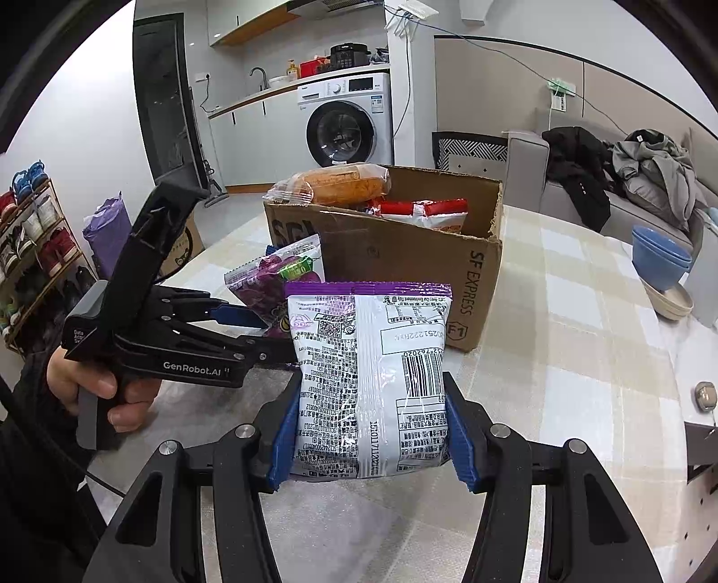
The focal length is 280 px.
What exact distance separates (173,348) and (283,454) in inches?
3.58

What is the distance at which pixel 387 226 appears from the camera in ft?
0.64

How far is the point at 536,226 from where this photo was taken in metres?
0.43

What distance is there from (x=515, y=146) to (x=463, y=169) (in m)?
1.22

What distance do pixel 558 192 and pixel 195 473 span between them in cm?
151.9

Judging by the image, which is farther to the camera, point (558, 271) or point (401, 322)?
point (558, 271)

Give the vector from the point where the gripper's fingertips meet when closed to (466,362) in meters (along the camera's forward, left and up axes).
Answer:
(0.101, -0.082, -0.008)

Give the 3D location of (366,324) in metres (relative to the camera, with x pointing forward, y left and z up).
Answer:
(0.113, 0.002, -0.006)

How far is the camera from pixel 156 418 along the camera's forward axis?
190mm

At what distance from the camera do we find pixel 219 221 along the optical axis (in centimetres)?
203.4

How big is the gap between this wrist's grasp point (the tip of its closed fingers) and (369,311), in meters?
0.04

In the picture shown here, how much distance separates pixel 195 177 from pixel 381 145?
2493 mm

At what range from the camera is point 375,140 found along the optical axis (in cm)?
159.7

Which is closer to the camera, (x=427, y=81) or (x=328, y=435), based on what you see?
(x=328, y=435)

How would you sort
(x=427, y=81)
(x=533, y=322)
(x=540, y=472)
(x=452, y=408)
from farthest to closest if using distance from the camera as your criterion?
(x=427, y=81)
(x=533, y=322)
(x=452, y=408)
(x=540, y=472)

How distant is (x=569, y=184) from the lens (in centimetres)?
98.3

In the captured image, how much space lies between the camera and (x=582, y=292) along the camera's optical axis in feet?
0.94

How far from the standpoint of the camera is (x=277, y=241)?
0.26 m

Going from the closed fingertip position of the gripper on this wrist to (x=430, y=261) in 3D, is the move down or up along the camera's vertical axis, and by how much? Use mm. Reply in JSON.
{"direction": "up", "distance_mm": 73}

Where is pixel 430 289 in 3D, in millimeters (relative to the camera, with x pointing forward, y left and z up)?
(123, -26, 10)

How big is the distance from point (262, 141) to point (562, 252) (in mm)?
2580

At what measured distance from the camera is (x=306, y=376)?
0.341 feet

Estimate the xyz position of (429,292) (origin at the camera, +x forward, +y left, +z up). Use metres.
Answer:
(0.122, -0.026, 0.009)

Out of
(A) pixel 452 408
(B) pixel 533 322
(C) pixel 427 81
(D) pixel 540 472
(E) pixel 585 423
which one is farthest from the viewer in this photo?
(C) pixel 427 81

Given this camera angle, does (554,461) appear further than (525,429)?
No

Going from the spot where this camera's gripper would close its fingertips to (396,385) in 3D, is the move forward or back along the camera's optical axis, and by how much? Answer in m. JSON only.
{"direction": "back", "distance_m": 0.026}

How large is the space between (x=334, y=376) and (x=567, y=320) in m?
0.28
